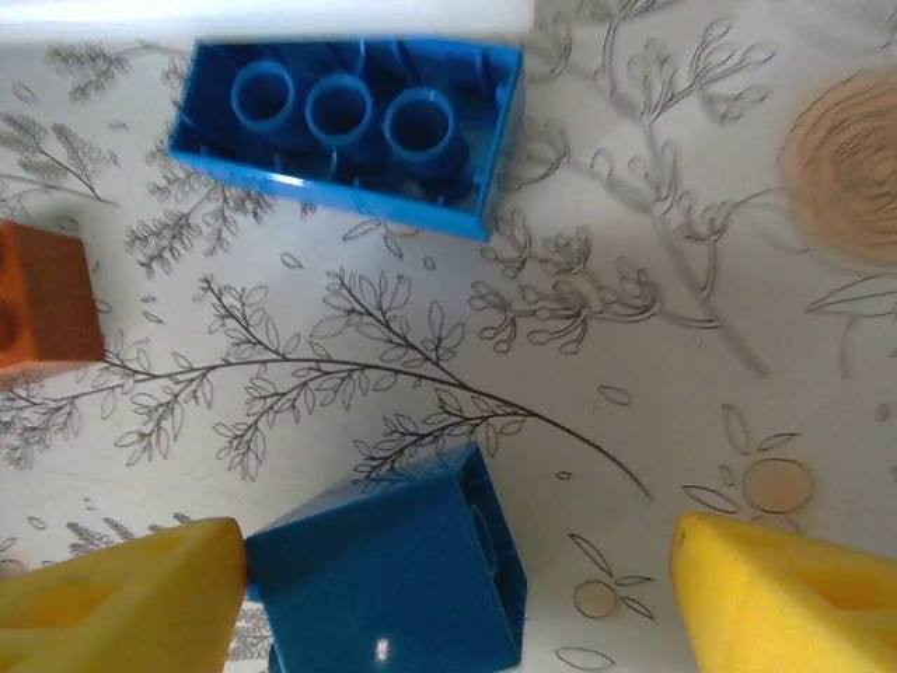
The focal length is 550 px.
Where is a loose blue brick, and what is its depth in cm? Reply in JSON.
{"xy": [386, 581], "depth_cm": 8.8}
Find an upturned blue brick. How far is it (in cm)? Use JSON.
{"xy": [352, 118], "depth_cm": 10.8}
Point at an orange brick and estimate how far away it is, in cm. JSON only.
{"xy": [42, 295], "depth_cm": 11.9}
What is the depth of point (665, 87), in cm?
11.3
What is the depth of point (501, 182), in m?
0.11
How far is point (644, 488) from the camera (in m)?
0.11
